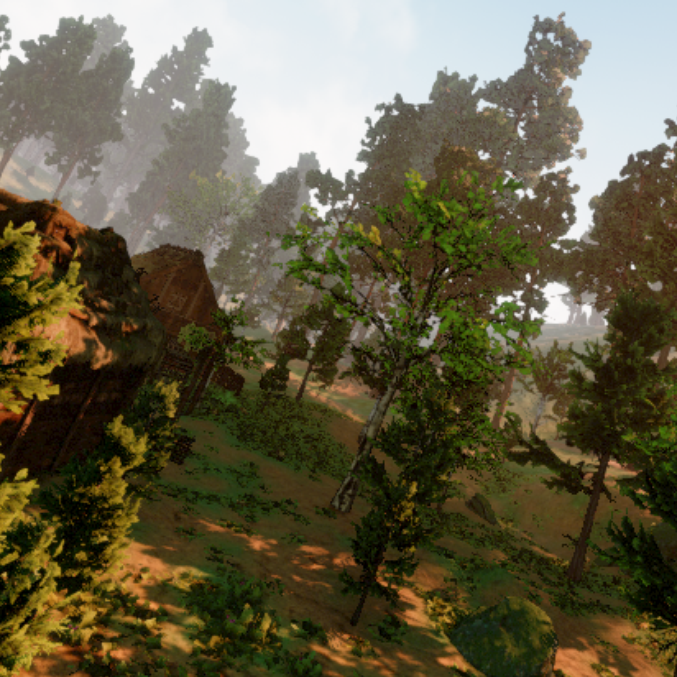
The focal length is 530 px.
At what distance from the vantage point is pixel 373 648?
13127 millimetres

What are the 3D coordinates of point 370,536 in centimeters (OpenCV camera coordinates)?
(92, 493, 1388)

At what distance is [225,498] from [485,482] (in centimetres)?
2127

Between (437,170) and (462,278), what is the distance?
12.3 metres

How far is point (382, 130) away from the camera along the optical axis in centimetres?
6612

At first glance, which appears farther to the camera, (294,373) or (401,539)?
(294,373)

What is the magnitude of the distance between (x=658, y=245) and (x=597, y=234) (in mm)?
6154

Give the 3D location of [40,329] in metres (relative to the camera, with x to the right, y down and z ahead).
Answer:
(-6.24, -0.29, 12.28)

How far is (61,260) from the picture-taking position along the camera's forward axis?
45.1 feet

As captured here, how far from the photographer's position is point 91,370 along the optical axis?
1568 cm

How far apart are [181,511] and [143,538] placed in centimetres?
273

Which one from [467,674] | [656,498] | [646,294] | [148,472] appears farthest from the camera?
[646,294]

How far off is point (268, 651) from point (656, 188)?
171 feet

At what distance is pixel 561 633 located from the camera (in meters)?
17.2

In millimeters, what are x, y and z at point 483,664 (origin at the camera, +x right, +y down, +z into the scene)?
(3816, 8237, 13901)

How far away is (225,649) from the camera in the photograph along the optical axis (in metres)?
11.1

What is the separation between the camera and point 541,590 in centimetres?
1983

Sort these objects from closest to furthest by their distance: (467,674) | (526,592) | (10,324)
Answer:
(10,324)
(467,674)
(526,592)

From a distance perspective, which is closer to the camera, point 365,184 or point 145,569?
point 145,569

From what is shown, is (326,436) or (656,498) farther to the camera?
(326,436)

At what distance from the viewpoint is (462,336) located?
17243 millimetres

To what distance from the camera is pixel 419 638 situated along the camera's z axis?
14385 millimetres

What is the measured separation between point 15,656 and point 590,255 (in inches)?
1956
